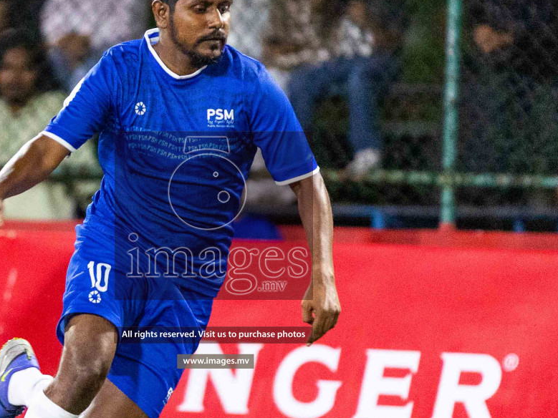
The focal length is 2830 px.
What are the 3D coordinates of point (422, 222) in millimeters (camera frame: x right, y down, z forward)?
(770, 71, 15171)

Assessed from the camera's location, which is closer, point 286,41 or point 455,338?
point 455,338

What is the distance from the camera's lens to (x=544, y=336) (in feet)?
42.7

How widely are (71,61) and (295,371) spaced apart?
3.46 meters

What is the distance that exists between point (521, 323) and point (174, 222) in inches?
124

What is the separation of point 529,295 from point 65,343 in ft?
12.3

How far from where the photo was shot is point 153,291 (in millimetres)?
10317

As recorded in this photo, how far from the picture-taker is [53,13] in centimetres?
1630

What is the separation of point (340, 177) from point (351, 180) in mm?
59

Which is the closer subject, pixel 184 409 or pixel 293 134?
pixel 293 134

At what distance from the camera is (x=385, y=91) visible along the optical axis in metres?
15.2

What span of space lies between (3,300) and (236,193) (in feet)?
10.8

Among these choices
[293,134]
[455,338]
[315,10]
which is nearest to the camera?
[293,134]

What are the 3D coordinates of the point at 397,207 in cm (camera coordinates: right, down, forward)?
(62, -1, 1497)

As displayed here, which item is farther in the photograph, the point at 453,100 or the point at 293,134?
the point at 453,100

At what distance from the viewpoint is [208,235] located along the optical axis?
10465 mm

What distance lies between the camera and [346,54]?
15.3m

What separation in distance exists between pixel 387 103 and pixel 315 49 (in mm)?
505

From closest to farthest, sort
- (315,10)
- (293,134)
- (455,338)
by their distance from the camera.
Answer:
1. (293,134)
2. (455,338)
3. (315,10)

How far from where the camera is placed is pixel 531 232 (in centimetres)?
1453

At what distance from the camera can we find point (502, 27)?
47.6 feet

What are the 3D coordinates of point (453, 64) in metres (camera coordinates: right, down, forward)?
(0.88, -0.73, 14.33)

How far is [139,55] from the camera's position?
33.6ft
